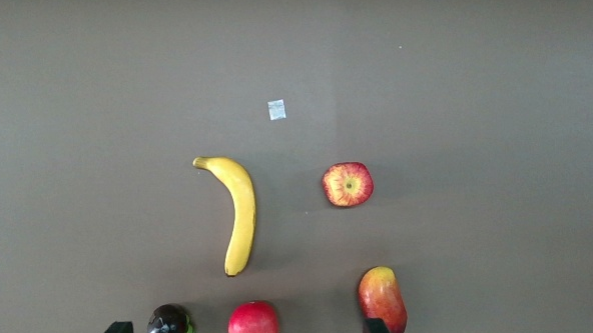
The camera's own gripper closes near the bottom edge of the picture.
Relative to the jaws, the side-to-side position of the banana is 2.4 inches left.
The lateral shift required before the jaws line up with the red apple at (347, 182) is 4.4 inches right.
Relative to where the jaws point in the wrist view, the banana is 1.6 inches up.
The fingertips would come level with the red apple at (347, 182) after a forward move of 15.6 inches.
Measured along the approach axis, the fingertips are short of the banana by 16.8 inches.
